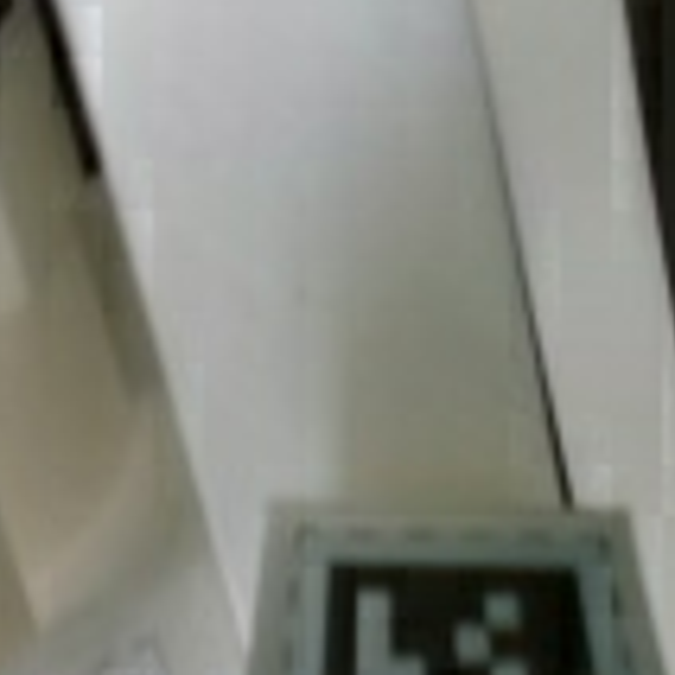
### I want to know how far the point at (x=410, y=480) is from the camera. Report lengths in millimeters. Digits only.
90

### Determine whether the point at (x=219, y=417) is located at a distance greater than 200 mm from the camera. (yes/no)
no

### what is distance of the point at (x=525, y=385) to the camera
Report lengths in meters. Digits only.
0.088

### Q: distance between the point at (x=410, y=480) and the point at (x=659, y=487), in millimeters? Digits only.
90

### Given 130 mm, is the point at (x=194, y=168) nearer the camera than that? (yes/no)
yes

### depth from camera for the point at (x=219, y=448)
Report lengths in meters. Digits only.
0.089

